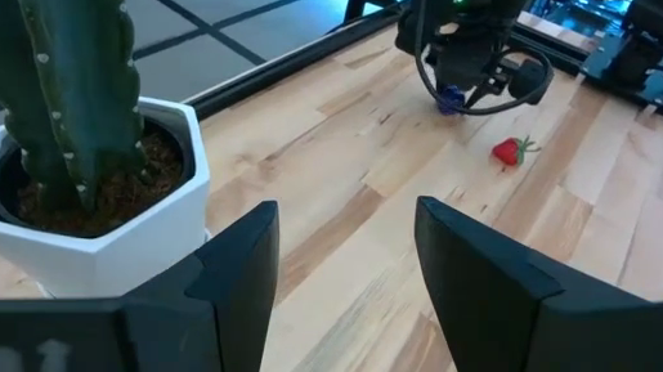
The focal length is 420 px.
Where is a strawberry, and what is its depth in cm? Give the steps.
Pixel: (510, 151)
Edge pixels: (500, 160), (528, 139)
Span in the image = √((528 - 500)² + (160 - 139)²) = 35 px
Real span ≈ 4.6 cm
Depth = focal length × real span / span in the image = 420 × 4.6 / 35 = 55.2 cm
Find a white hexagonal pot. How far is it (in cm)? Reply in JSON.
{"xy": [86, 268], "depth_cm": 22.4}
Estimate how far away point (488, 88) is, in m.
0.49
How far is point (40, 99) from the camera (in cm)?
20.0
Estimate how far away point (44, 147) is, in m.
0.22
